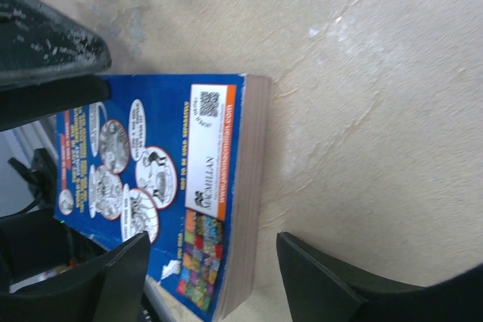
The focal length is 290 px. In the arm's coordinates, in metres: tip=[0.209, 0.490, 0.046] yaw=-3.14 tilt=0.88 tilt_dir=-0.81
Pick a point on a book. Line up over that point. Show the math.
Book: at (159, 147)
Spot straight below the gripper: (221, 232)
Gap right in the image ≈ -0.047 m
Gap up in the image ≈ 0.042 m
Image right, in the arm's axes = (cos(yaw), sin(yaw)) = (cos(-3.14), sin(-3.14)) = (-1.000, -0.002)
Image up, in the arm's axes = (-sin(yaw), cos(yaw)) = (0.002, -1.000)
Move = gap right × image right + gap up × image up = -0.047 × (-1.000, -0.002) + 0.042 × (0.002, -1.000) = (0.047, -0.042) m
Target = tip + move = (0.209, 0.490) + (0.047, -0.042) = (0.256, 0.448) m
Length of the move = √(0.047² + (-0.042)²) = 0.063 m
Lined up already (within 0.02 m)? 0.063 ≥ 0.02, so no
